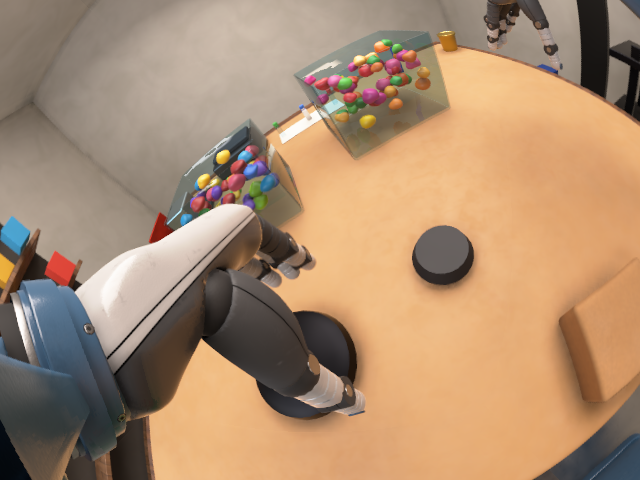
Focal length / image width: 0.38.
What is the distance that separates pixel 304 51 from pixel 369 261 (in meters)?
2.530

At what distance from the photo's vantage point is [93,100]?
155.2 cm

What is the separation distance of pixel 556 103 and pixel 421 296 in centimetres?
68.9

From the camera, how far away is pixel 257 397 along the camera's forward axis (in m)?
0.401

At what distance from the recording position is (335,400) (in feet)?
0.440

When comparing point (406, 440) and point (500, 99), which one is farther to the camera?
point (500, 99)

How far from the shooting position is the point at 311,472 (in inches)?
10.74

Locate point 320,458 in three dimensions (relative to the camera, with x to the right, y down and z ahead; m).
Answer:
(0.001, 0.352, 0.284)

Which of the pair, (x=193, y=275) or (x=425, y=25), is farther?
(x=425, y=25)

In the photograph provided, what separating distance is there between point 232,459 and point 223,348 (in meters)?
0.487

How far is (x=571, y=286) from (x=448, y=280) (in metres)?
0.218

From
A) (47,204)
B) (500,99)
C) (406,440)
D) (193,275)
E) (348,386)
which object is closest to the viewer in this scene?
(193,275)

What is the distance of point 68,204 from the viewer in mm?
1539

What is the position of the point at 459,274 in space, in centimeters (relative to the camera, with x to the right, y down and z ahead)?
(21.5, 5.3, 33.4)

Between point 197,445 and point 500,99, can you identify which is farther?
point 500,99

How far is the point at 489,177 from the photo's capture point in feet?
1.327

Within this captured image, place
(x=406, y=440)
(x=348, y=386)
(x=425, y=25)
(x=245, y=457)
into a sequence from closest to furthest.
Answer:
(x=348, y=386), (x=406, y=440), (x=245, y=457), (x=425, y=25)

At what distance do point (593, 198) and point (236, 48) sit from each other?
2747mm

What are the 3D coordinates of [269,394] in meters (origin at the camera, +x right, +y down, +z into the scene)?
(-0.084, 0.258, 0.348)

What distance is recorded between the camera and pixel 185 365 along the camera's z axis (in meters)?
0.075

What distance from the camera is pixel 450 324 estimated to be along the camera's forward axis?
31.7 cm

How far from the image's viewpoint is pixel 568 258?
0.817ft

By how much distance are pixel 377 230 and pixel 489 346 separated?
0.301m
